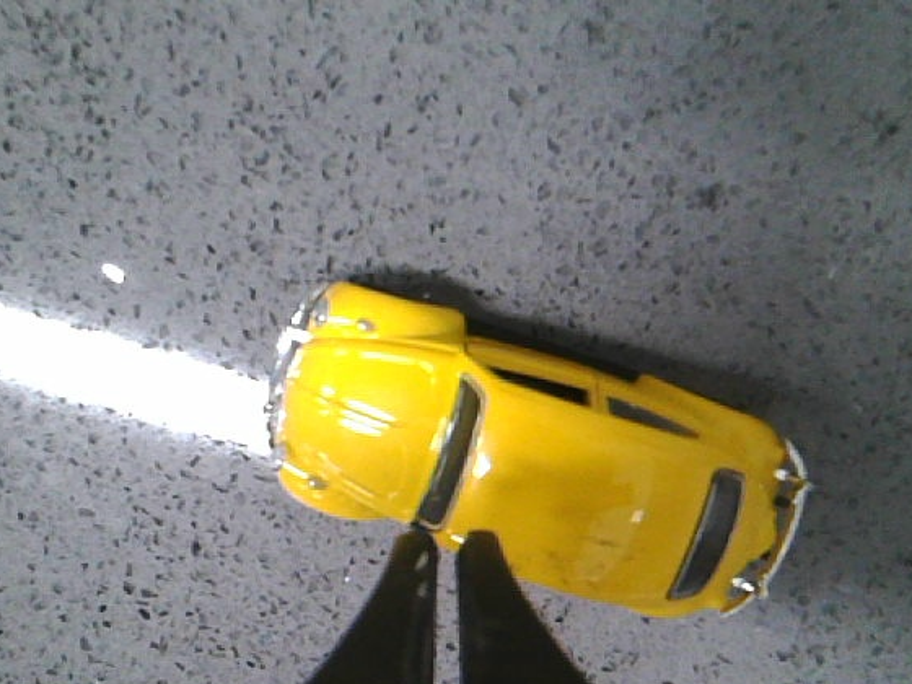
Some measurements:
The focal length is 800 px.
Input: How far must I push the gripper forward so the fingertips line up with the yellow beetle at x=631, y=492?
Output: 3.0cm.
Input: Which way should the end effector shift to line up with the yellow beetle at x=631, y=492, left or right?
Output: Right.
